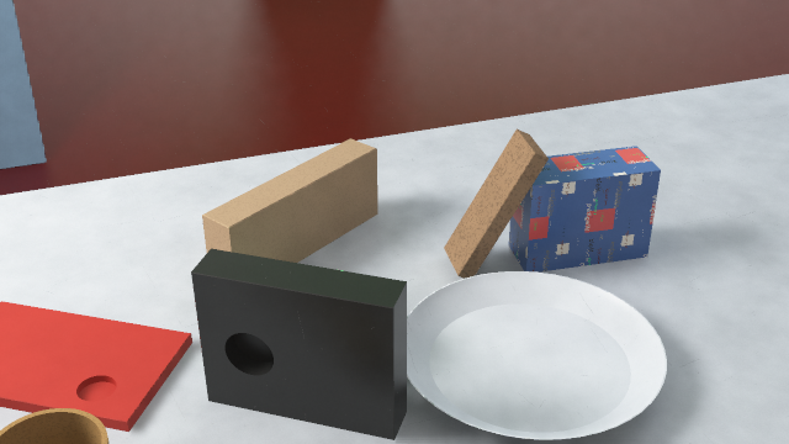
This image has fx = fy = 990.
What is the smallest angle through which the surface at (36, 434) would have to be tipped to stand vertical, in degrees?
Roughly 0°.
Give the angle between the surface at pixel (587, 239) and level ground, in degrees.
Roughly 90°.
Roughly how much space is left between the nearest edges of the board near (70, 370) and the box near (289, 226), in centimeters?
Roughly 6 centimeters.
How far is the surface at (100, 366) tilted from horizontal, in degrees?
Roughly 0°.
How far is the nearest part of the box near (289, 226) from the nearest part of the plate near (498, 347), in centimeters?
Roughly 13 centimeters.
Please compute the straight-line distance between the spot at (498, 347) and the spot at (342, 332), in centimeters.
Roughly 15 centimeters.
